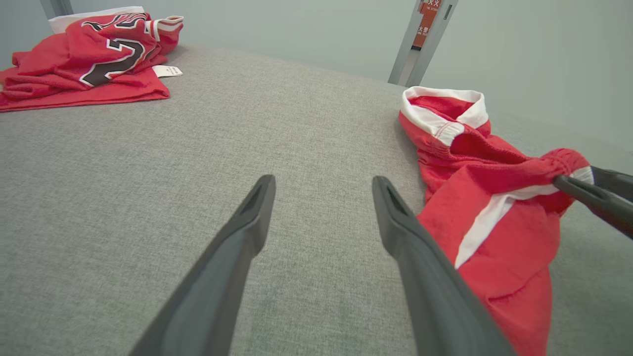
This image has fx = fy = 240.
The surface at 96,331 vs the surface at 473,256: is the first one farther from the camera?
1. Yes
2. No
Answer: 2. No
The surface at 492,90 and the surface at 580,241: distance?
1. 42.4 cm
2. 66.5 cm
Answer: 2. 66.5 cm
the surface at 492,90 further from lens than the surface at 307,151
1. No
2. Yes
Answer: 2. Yes
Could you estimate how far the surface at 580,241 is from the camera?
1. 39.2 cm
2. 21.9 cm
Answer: 2. 21.9 cm
